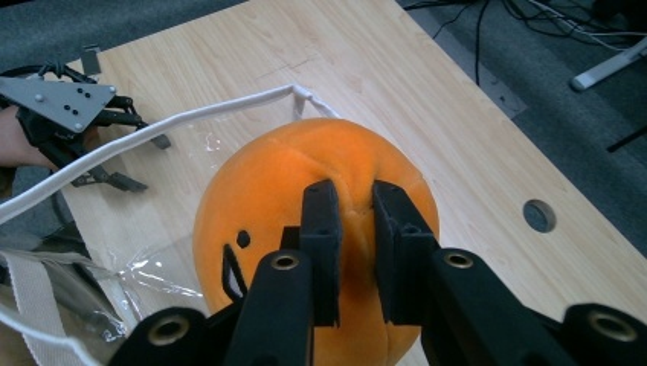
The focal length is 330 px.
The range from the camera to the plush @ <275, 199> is 11 cm.
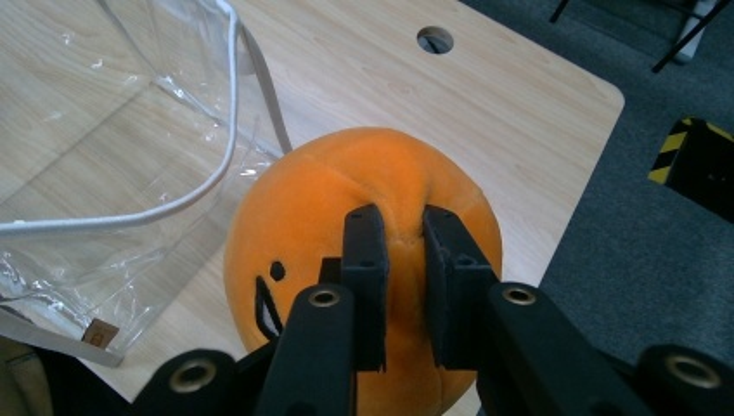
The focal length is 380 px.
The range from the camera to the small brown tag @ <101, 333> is 29 cm.
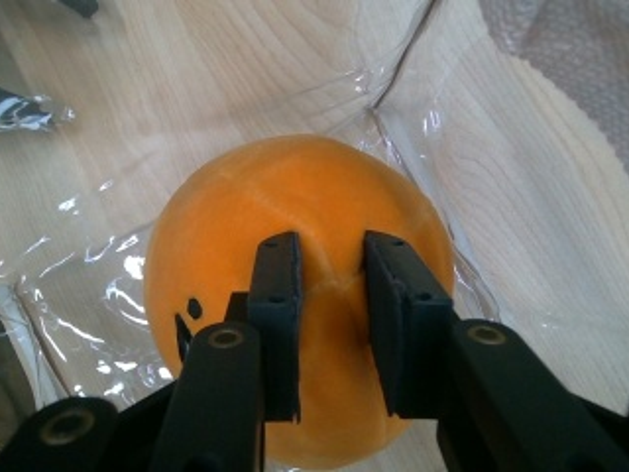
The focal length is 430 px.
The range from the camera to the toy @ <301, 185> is 12 cm.
